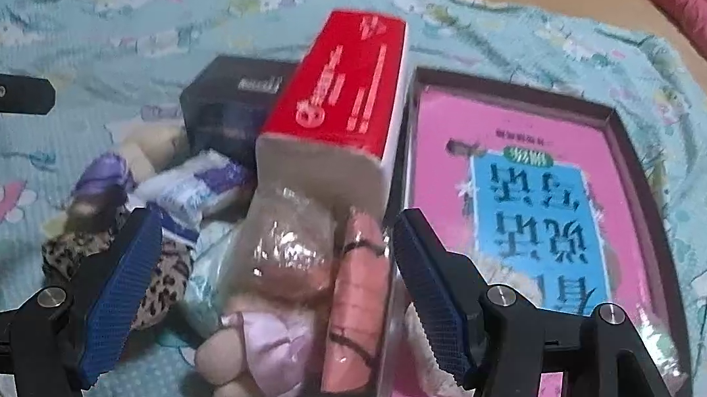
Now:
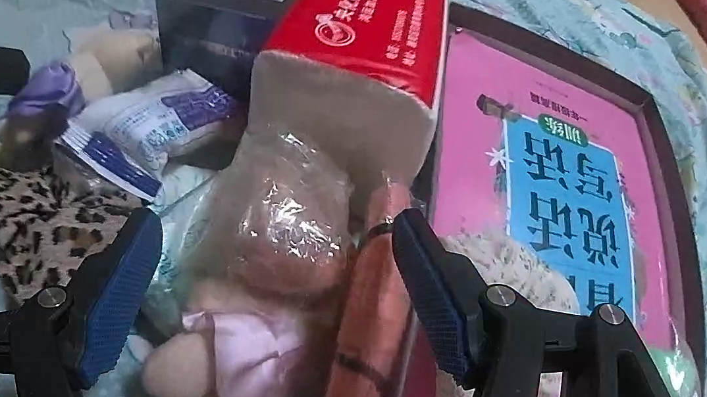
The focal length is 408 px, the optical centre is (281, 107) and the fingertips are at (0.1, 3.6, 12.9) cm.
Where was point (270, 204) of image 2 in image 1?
[274, 235]
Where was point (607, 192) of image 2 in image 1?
[573, 202]
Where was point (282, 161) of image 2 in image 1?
[281, 207]
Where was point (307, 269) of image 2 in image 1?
[303, 276]
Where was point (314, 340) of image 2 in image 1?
[316, 329]
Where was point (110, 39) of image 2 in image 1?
[148, 132]
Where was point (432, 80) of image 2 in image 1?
[383, 140]
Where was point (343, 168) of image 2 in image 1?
[328, 209]
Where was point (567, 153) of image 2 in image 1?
[531, 175]
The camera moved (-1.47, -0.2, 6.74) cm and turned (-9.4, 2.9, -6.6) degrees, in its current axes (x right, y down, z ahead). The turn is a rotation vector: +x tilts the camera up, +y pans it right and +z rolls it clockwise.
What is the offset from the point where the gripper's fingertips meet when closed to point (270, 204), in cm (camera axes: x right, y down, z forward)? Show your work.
In image 1: (274, 235)
Lens distortion: too large to triangulate
Depth by eye ≈ 12.9 cm
Right of the camera = (x - centre x) × depth / focal length = (270 - 281) × 12.9 / 408 = -0.3 cm
Down from the camera = (y - centre y) × depth / focal length = (204 - 107) × 12.9 / 408 = 3.1 cm
Offset = (right, down, depth) - fingertips = (-0.3, 3.1, 12.9) - (0.1, 3.6, 12.9) = (-0.4, -0.5, 0.0) cm
Would closing now pinch that exact spot? yes
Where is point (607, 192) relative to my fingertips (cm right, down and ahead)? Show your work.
In image 1: (573, 202)
Lens distortion: too large to triangulate
Depth by eye ≈ 21.1 cm
Right of the camera ≈ 22.7 cm
Down from the camera ≈ 5.9 cm
Offset = (right, down, depth) - fingertips = (22.7, 5.9, 21.1) - (0.1, 3.6, 12.9) = (22.6, 2.3, 8.2) cm
Would closing now pinch that exact spot? no
